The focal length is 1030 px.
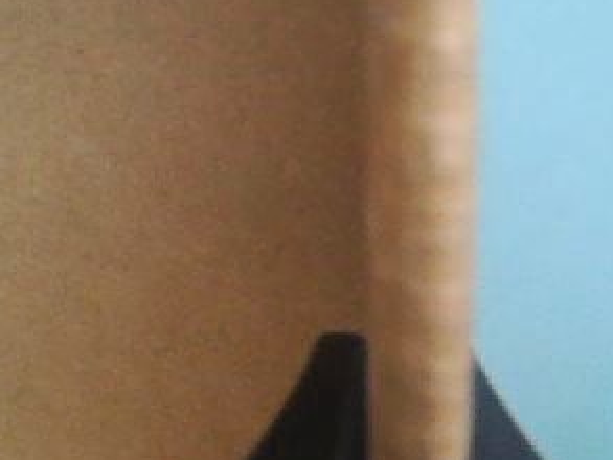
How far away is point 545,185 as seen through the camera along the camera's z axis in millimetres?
316

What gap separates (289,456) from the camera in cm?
9.3

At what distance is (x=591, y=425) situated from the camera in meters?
0.317

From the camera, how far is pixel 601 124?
12.51 inches

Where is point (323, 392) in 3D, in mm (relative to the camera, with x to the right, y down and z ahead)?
(2, 16, 104)

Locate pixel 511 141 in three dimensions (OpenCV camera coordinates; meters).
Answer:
(0.064, -0.027, 0.316)

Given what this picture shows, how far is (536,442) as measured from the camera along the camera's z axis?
315mm

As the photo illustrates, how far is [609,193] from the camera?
12.51 inches

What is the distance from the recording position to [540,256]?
31.6 cm

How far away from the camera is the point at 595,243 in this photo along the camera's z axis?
31.7 centimetres

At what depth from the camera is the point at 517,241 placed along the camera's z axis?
12.43 inches

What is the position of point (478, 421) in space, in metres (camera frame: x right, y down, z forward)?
(0.016, 0.018, 0.099)
